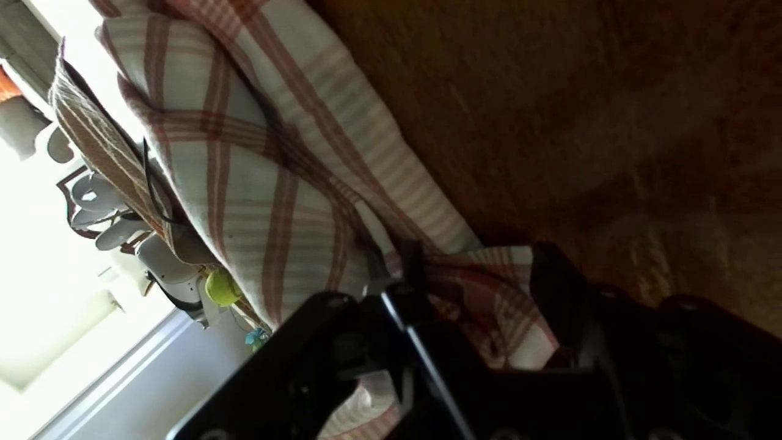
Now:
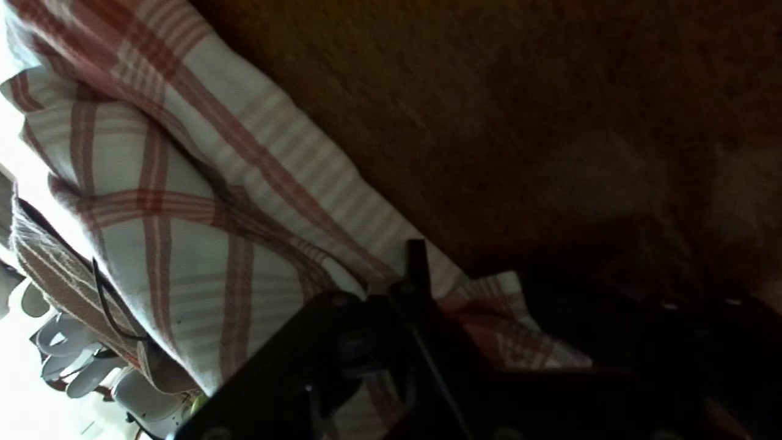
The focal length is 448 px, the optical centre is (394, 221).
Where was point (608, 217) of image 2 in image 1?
[607, 226]
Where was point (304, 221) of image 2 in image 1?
[346, 168]
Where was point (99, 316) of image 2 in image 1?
[130, 184]
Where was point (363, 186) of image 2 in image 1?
[403, 147]
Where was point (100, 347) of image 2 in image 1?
[127, 209]
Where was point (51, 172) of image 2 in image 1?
[121, 74]
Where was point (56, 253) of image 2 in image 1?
[95, 119]
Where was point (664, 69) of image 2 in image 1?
[683, 129]
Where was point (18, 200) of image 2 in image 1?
[63, 62]
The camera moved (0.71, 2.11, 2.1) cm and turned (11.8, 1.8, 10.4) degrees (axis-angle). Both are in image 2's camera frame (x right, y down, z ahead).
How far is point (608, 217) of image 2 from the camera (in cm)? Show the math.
Match in image 1: (607, 226)
Lens distortion: small
With the camera's turn undone = (607, 226) rotated by (-11.8, -1.8, -10.4) degrees = (599, 281)
Shift in y = 281 - 217 = 64 px
Pixels from centre = 281 - 221 = 60 px
Depth = (focal length * move down - pixels from centre * move ahead) / shift = (448 * 2.11 - 60 * 2.1) / 64 = (945.28 - 126) / 64 = 819.28 / 64 = 12.8 cm
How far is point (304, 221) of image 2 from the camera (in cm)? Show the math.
Match in image 1: (346, 168)
Lens distortion: small
With the camera's turn undone = (346, 168) rotated by (-11.8, -1.8, -10.4) degrees = (331, 271)
Shift in y = 271 - 221 = 50 px
Pixels from centre = 271 - 221 = 50 px
Depth = (focal length * move down - pixels from centre * move ahead) / shift = (448 * 2.11 - 50 * 2.1) / 50 = (945.28 - 105) / 50 = 840.28 / 50 = 16.8 cm
